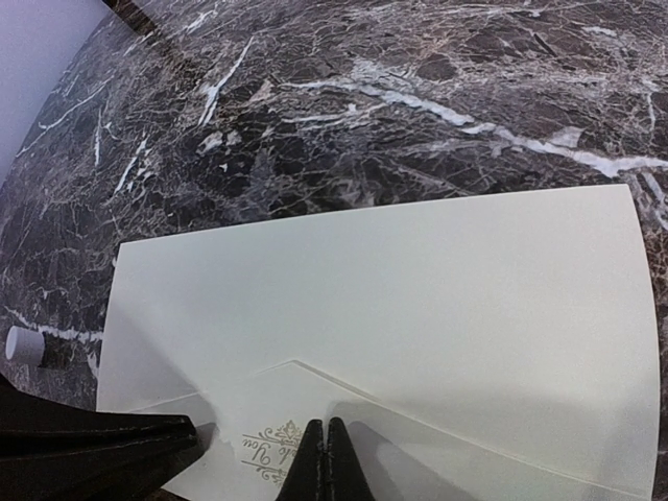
1. depth check: the spot at pixel (550, 350) vs the spot at pixel (147, 319), which is farther
the spot at pixel (147, 319)
2. Compute the depth of the spot at pixel (471, 204) in camera coordinates.
10.4 centimeters
3. If I'm looking through this camera, how far away is the spot at pixel (27, 167)?
33.1 centimeters
4. Depth difference? the spot at pixel (36, 294) vs. the spot at pixel (77, 436).
12.8 centimeters
5. In this picture, how far from the camera is the spot at pixel (113, 433)?
8.8 centimeters
6. Estimate, in the real 3D scene, the distance from the spot at pixel (471, 204) to the spot at pixel (113, 433).
13.3 centimeters
